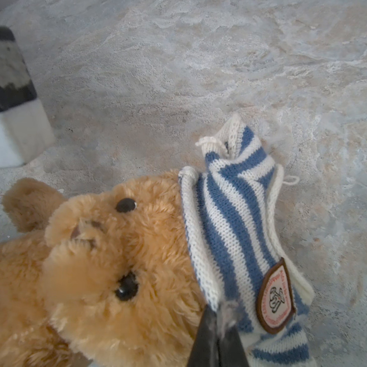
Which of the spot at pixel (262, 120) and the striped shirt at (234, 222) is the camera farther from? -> Of the spot at pixel (262, 120) and the striped shirt at (234, 222), the more remote from the camera is the spot at pixel (262, 120).
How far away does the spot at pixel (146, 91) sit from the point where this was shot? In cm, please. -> The z-distance from the camera to the spot at pixel (146, 91) is 31.0 cm.
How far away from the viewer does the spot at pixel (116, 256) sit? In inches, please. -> The spot at pixel (116, 256) lies at roughly 4.2 in from the camera.
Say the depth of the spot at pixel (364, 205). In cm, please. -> The spot at pixel (364, 205) lies at roughly 18.4 cm from the camera.
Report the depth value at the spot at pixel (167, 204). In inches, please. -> The spot at pixel (167, 204) has a depth from the camera of 4.8 in.
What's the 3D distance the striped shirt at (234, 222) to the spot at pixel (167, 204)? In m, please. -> The 3D distance between the striped shirt at (234, 222) and the spot at pixel (167, 204) comes to 0.041 m.
